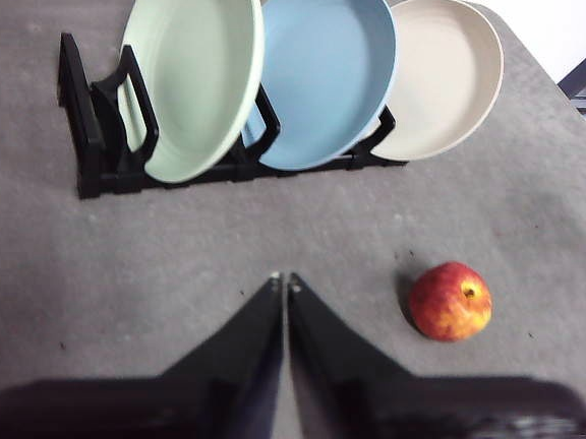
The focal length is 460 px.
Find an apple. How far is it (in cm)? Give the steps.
Pixel: (450, 302)
Edge pixels: (410, 320), (486, 286)
Apparent size = sqrt((486 - 410)**2 + (320 - 286)**2) = 83 px
Physical size ~ 8.0 cm
Distance from the camera = focal length * physical size / apparent size = 460 * 8.0 / 83 = 44.3 cm
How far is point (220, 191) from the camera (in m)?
0.470
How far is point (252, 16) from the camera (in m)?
0.341
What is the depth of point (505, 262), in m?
0.582
